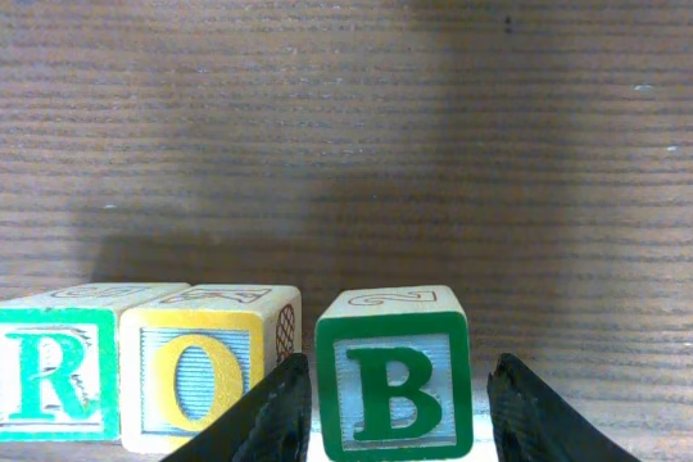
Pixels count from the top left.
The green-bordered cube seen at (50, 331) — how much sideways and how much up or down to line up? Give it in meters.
0.068 meters to the left and 0.018 meters up
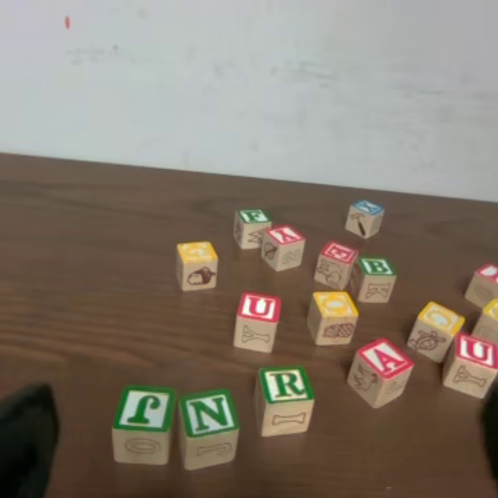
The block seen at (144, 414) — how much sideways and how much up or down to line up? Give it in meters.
0.066 meters to the left and 0.118 meters down
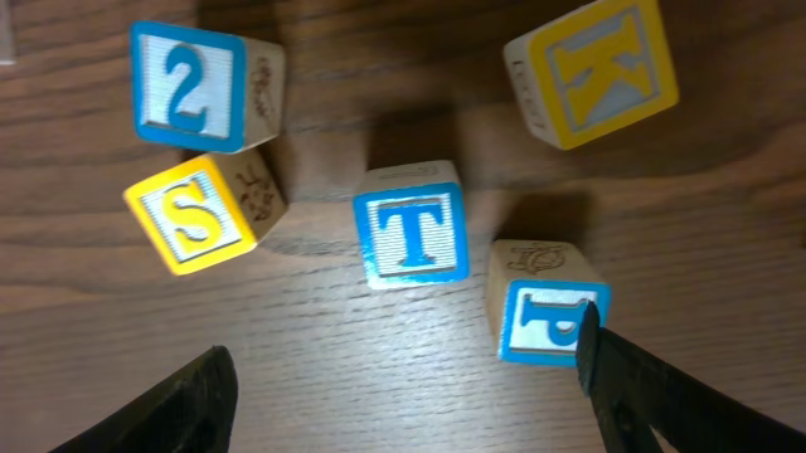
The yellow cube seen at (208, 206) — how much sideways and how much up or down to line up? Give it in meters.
0.053 meters to the left and 0.028 meters up
